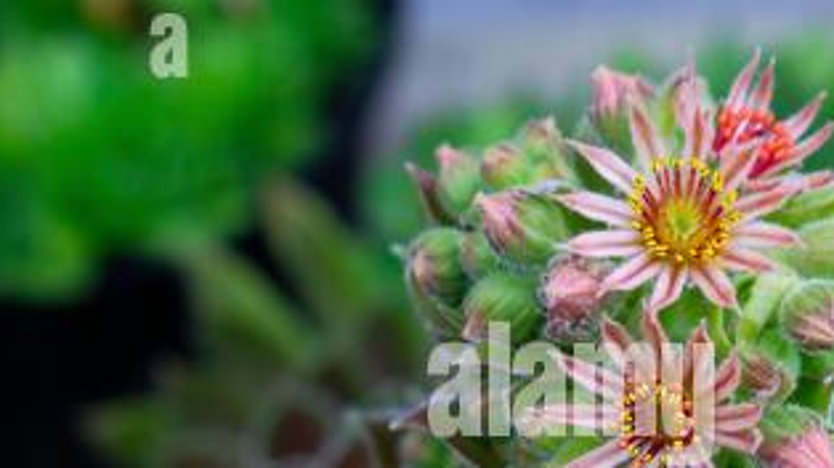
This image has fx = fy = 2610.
Input: What's the actual width across the yellow flower center at pixel (x=683, y=211) (mm)?
Output: 10
